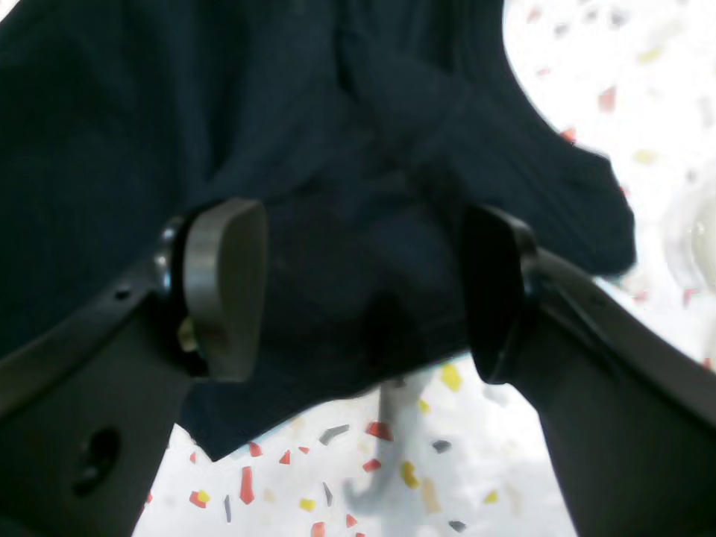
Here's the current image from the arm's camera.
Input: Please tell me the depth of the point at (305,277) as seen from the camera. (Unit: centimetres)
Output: Approx. 23.0 cm
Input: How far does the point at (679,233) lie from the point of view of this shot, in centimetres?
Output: Approx. 18.1 cm
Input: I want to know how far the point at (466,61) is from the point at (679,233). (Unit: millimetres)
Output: Approx. 131 mm
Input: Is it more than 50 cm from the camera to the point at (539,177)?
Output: No
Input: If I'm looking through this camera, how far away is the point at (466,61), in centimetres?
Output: Approx. 21.3 cm
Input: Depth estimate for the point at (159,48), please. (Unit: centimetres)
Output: Approx. 26.3 cm
